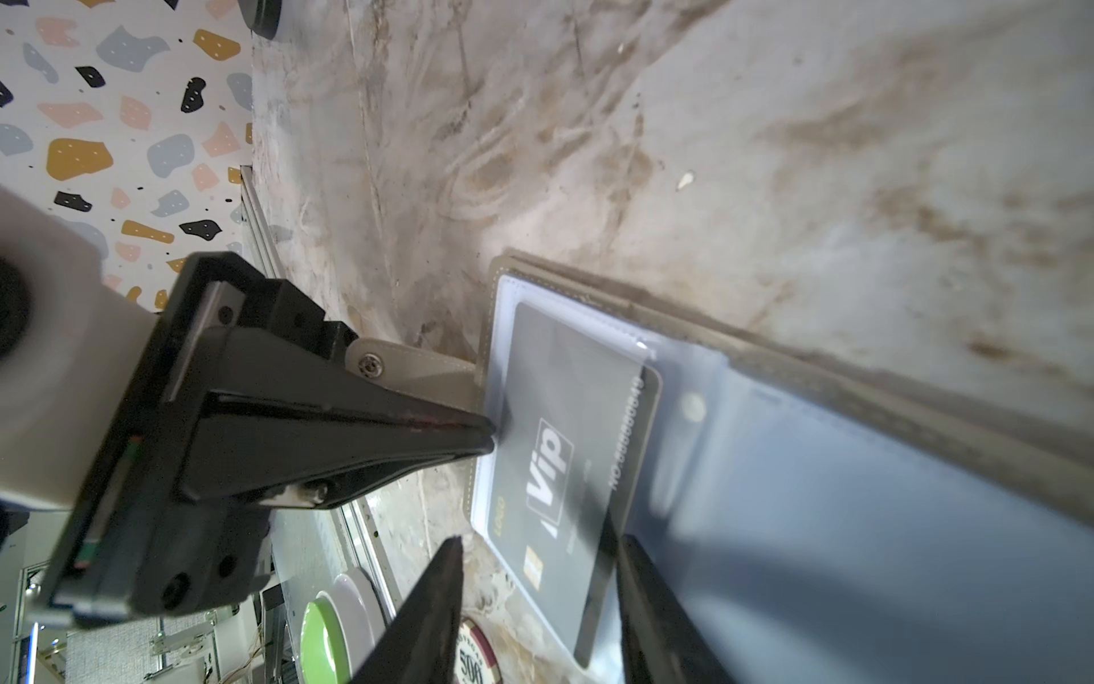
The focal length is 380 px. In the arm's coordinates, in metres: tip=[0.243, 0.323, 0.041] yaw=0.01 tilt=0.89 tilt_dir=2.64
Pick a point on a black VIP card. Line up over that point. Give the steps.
Black VIP card: pixel (579, 402)
Where the gripper would land: (574, 538)
Offset right in the image ≈ 0.000 m
Offset up in the image ≈ 0.034 m
Image right, in the arm's axes = (cos(yaw), sin(yaw)) = (cos(0.01), sin(0.01)) = (1.000, 0.010)
Image up, in the arm's axes = (-sin(yaw), cos(yaw)) = (-0.010, 1.000)
Move = offset right × image right + offset up × image up = 0.000 × (1.000, 0.010) + 0.034 × (-0.010, 1.000) = (0.000, 0.034) m
Target = tip + move = (0.243, 0.323) + (0.000, 0.034) = (0.243, 0.357) m
Length of the move = √(0.000² + 0.034²) = 0.034 m
Lined up before the move (within 0.02 m)? 0.034 ≥ 0.02, so no
